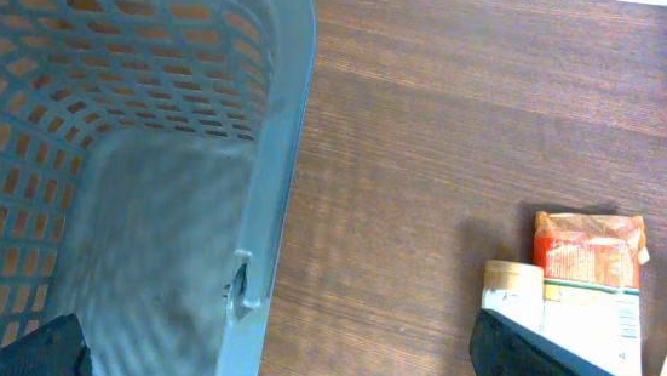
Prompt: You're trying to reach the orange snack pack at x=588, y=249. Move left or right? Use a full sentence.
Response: Aligning the TCP with the orange snack pack at x=588, y=249 requires a shift to the right.

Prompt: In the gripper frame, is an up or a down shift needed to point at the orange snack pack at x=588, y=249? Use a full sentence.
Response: To aim directly at the orange snack pack at x=588, y=249, the end effector must shift, in its own frame, down.

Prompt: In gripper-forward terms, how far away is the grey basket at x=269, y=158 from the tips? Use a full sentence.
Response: Measured along the approach axis, the fingertips are short of the grey basket at x=269, y=158 by 7.0 centimetres.

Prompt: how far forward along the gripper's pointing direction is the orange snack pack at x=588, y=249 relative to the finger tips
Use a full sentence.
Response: The orange snack pack at x=588, y=249 lies ahead of the gripper tips, along the gripper axis, by 23.2 centimetres.

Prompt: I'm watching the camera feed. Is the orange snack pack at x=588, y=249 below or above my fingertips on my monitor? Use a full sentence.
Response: The orange snack pack at x=588, y=249 appears above the fingertips in the picture.

